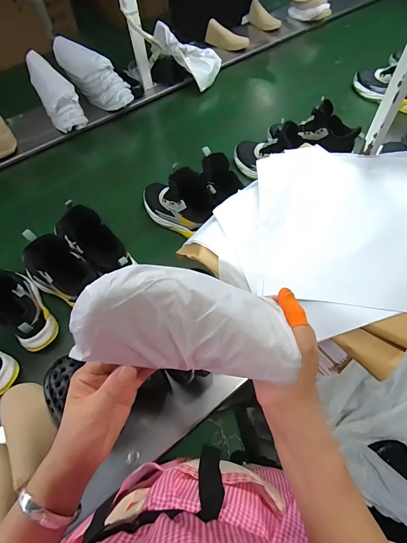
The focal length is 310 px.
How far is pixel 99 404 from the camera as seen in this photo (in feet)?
0.93

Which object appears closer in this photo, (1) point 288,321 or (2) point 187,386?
(1) point 288,321

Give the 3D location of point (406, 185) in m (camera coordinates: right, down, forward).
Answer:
(0.390, -0.165, 0.583)

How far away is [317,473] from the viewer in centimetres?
27.5

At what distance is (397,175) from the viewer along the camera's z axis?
596 mm

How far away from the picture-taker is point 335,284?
1.633 feet

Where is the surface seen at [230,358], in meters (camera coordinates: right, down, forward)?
(0.023, 0.072, 0.258)

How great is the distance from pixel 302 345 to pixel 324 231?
0.32 metres

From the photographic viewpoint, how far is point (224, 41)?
1296 mm

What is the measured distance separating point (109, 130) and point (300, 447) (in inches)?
45.15

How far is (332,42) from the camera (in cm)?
138.0

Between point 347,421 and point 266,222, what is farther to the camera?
point 347,421

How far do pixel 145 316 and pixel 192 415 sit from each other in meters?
0.46

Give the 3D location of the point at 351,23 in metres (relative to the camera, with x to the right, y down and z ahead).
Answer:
(0.696, -1.165, 1.416)

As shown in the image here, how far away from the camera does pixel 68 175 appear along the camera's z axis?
3.381ft

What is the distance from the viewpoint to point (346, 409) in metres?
0.86

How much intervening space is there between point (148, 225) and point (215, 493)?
69.1cm

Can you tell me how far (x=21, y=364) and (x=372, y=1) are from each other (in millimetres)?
2064

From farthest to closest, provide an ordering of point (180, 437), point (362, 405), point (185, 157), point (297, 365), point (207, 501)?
point (185, 157) → point (362, 405) → point (180, 437) → point (207, 501) → point (297, 365)

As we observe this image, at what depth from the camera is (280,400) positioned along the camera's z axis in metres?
0.29

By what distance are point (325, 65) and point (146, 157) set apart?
86.1 centimetres

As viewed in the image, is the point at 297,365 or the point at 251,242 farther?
the point at 251,242

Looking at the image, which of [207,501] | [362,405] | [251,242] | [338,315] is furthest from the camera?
[362,405]
